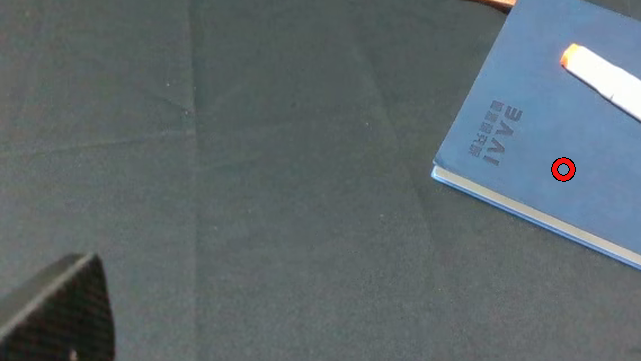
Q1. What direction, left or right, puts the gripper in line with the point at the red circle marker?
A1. The answer is right.

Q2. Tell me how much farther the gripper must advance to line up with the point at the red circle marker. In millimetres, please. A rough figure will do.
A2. 233 mm or so.

